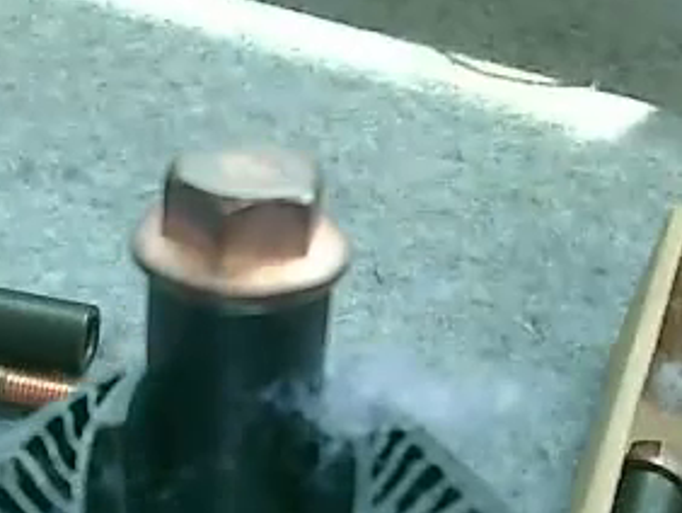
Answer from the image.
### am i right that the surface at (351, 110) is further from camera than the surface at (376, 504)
yes

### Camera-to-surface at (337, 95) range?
around 0.377 m

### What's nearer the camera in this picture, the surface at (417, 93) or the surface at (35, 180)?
the surface at (35, 180)

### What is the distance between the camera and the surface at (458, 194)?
around 0.347 m

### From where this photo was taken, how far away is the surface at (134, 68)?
around 0.375 m

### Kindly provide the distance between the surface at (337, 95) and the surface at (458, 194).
around 0.061 m

